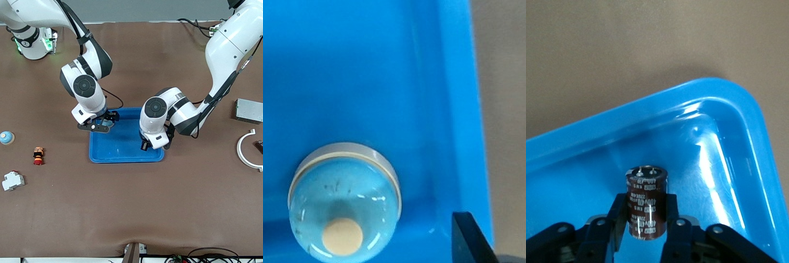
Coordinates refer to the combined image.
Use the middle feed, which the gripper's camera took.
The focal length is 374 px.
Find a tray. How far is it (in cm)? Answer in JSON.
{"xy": [465, 44], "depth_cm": 17.2}
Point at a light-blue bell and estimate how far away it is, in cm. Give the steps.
Pixel: (345, 201)
Endpoints: (288, 209), (401, 198)
Apparent size = √((401 − 288)² + (209 − 198)²) = 114 px
True size ≈ 6.0 cm
Depth = focal length × true size ÷ apparent size = 374 × 6.0 ÷ 114 = 19.7 cm
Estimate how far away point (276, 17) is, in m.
0.199
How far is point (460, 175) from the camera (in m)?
0.187
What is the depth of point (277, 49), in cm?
20.2
